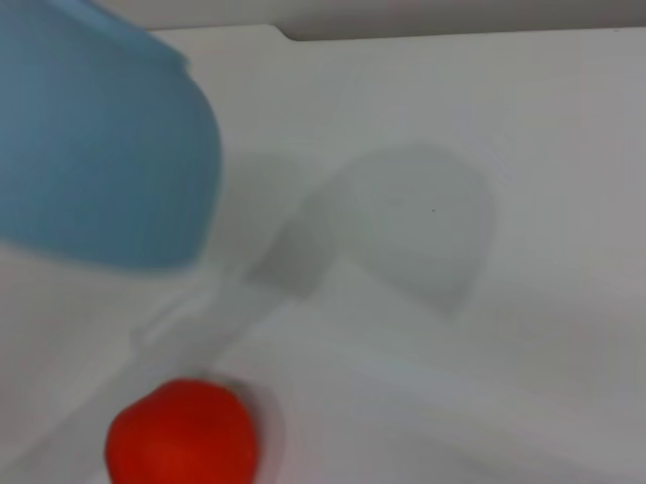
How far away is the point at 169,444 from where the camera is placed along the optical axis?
1.001 feet

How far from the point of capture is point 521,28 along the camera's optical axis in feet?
1.458

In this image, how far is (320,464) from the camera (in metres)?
0.321

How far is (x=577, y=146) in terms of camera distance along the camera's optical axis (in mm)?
342

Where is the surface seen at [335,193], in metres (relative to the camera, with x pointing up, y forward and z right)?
(0.034, 0.413, 0.004)

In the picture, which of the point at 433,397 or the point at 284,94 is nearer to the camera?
the point at 433,397

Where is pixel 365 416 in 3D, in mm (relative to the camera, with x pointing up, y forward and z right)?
(-91, 322, 19)

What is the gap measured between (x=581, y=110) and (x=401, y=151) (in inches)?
4.35

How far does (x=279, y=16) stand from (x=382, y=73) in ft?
0.494

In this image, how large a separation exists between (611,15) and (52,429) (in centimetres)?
47.0

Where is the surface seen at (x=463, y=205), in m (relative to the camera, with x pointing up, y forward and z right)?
(0.022, 0.359, 0.078)

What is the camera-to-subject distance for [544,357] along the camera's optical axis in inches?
11.53

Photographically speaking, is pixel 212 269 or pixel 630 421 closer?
pixel 630 421

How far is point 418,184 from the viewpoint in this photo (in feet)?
1.256

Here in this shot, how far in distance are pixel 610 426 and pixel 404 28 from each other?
345mm

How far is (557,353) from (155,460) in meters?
0.202

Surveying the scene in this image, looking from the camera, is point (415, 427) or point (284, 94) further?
point (284, 94)

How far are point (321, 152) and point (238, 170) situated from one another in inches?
2.92

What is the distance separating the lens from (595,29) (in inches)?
14.93

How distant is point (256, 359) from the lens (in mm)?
375

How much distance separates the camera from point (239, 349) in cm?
38.5
